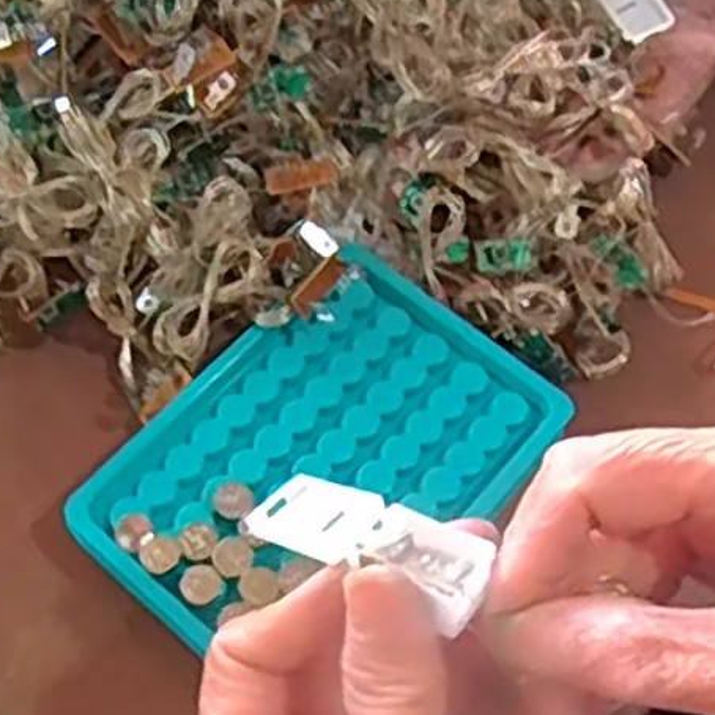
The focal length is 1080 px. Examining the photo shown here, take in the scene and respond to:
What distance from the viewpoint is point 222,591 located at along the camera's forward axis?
30.4 cm

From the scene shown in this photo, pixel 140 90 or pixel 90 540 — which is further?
pixel 140 90

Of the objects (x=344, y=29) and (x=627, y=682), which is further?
(x=344, y=29)

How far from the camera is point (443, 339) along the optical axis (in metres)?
0.351

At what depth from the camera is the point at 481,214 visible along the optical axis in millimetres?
389

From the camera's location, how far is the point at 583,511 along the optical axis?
0.213m

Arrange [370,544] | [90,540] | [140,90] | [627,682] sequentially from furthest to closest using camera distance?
[140,90] > [90,540] > [370,544] > [627,682]

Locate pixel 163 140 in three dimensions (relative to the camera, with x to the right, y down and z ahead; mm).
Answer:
(-64, -71, 351)

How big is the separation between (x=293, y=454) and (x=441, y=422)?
47 millimetres

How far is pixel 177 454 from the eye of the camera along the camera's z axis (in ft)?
1.081

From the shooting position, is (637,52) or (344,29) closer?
(344,29)

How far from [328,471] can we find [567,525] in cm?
12.4

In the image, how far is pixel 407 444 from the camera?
0.333 metres

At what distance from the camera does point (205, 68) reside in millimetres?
333

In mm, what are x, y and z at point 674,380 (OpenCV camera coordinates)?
(107, 8, 369)

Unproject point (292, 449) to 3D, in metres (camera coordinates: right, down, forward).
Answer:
(-0.020, 0.028, 0.332)

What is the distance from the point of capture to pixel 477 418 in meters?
0.338

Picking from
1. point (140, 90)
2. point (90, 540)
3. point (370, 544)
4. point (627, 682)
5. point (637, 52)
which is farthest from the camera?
point (637, 52)

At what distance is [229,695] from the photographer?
0.771 feet

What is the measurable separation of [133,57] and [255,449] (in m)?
0.138

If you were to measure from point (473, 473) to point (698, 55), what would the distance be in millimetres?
204

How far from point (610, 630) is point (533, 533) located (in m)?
0.023
